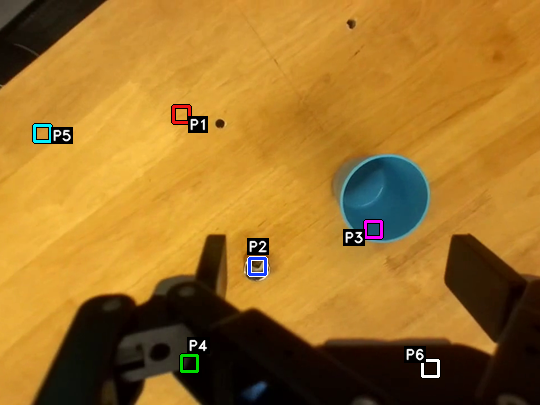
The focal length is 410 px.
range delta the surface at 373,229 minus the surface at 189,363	25.5 cm
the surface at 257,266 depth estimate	43.0 cm
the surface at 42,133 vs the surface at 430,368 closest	the surface at 430,368
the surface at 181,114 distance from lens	40.3 cm
